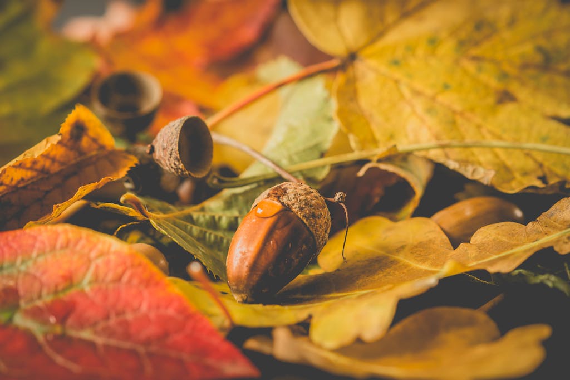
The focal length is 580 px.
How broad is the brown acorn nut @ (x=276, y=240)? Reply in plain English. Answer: Best guess: 1.6 centimetres.
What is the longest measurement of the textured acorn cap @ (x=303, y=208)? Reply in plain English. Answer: around 1.5 centimetres
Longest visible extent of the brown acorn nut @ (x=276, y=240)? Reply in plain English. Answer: It comes to about 2.8 centimetres.
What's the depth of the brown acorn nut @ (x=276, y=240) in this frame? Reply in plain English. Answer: That's 11.8 centimetres.
